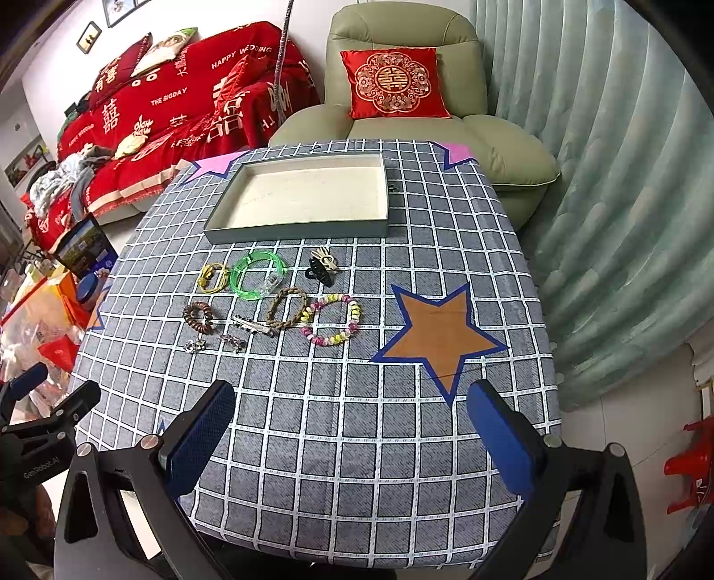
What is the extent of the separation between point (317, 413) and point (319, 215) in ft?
0.98

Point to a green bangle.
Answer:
(259, 278)

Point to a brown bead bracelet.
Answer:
[200, 316]

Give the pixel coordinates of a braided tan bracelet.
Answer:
[286, 309]

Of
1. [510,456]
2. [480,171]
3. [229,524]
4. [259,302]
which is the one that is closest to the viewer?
[510,456]

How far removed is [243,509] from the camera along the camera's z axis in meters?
0.21

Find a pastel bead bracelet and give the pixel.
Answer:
(330, 322)

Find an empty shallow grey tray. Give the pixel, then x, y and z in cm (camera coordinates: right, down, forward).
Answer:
[294, 229], at (-8.1, -10.9, 38.5)

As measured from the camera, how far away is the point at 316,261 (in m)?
0.34

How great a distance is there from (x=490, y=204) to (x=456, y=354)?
0.30 m

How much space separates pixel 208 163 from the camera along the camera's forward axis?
0.60 metres

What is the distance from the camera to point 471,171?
0.48 metres

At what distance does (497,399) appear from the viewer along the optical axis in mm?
87

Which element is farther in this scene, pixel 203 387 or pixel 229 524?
pixel 203 387

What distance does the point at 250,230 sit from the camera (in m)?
0.39

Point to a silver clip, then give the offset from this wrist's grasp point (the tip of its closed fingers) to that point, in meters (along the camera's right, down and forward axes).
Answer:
(251, 326), offset (-0.122, -0.010, 0.195)

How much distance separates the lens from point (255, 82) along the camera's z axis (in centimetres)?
87.6

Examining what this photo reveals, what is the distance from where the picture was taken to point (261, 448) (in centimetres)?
25.2

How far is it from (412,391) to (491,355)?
106mm

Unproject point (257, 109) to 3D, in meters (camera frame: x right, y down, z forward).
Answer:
(-0.348, -0.733, 0.800)

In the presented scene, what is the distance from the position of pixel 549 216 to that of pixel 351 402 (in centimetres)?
95.1

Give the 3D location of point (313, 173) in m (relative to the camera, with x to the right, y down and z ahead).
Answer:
(-0.071, -0.260, 0.497)

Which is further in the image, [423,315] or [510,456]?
[423,315]
